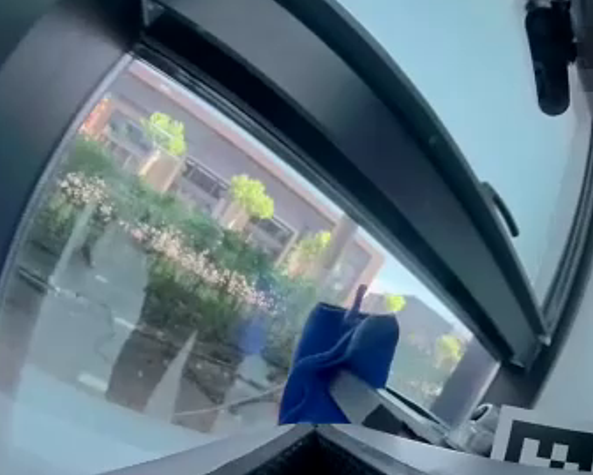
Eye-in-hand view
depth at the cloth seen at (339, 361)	18.4 centimetres
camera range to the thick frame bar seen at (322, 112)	21.8 centimetres
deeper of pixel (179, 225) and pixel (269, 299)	pixel (269, 299)
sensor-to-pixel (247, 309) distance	32.6 centimetres
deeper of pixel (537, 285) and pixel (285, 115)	pixel (537, 285)
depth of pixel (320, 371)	19.0 centimetres
